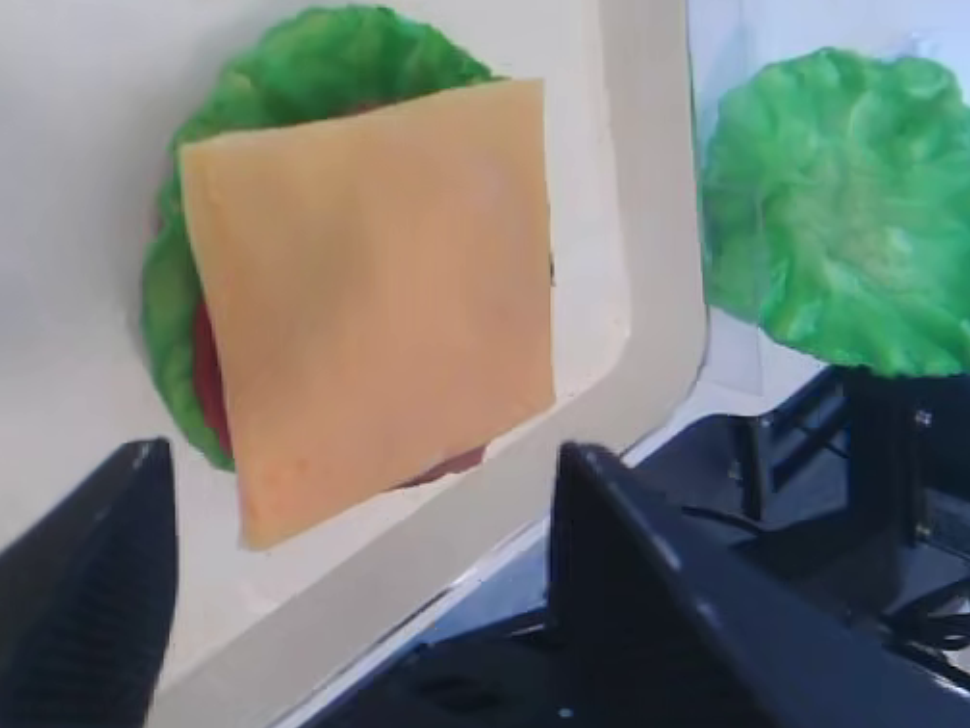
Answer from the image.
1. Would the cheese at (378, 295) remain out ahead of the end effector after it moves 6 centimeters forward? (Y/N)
Y
